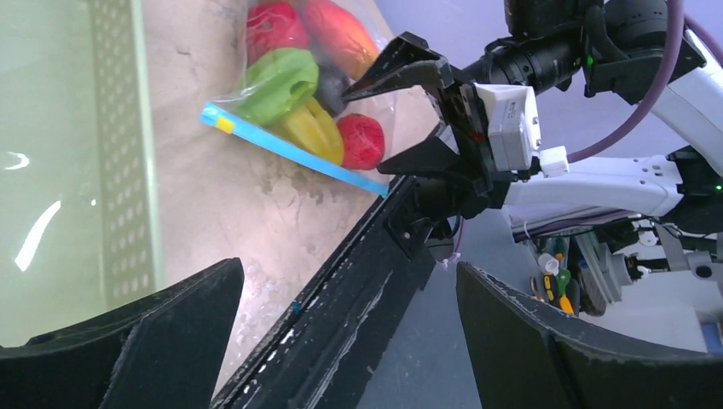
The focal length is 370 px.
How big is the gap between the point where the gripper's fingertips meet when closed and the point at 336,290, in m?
0.269

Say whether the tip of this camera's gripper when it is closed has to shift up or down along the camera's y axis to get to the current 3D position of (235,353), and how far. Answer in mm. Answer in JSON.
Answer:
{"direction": "down", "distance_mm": 101}

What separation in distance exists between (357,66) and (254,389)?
1.102 feet

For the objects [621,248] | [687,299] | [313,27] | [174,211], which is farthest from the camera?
[687,299]

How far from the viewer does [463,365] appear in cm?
54.1

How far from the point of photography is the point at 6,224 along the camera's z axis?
0.227m

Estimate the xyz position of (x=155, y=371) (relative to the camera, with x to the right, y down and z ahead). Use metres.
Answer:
(-0.050, 0.039, 0.086)

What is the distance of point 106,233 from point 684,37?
47.1 cm

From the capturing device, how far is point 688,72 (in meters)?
0.310

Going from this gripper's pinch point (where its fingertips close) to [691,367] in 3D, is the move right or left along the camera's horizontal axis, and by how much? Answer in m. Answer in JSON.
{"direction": "right", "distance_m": 0.045}

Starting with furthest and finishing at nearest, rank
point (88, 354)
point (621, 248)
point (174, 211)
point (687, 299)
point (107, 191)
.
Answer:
point (687, 299), point (621, 248), point (174, 211), point (107, 191), point (88, 354)

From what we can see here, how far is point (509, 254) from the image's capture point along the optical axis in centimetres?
77.3

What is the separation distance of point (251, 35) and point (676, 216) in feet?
1.717

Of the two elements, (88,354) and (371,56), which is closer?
(88,354)

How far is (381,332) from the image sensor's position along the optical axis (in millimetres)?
433

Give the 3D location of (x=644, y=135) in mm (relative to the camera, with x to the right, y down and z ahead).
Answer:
(483, -124, 633)

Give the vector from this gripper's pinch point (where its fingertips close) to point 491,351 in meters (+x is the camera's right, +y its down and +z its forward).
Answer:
(0.043, 0.017, -0.044)

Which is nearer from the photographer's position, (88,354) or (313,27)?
(88,354)

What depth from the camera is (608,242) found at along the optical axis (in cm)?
128.6

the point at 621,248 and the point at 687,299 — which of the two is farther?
the point at 687,299

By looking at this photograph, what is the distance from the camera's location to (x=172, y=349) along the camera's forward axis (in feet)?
0.307

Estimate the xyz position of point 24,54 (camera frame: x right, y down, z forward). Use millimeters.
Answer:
(-241, -106, 257)

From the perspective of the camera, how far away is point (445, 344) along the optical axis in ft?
1.712

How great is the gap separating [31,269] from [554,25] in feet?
1.382

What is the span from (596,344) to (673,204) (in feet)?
1.591

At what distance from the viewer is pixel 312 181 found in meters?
0.431

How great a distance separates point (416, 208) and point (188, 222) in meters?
0.325
